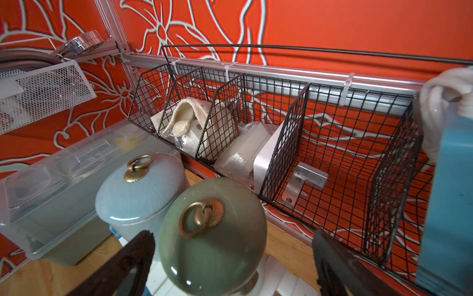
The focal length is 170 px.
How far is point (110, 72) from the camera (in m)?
0.564
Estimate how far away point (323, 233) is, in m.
0.088
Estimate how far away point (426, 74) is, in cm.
19.5
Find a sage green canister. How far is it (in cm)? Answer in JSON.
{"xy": [212, 238], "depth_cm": 10.6}
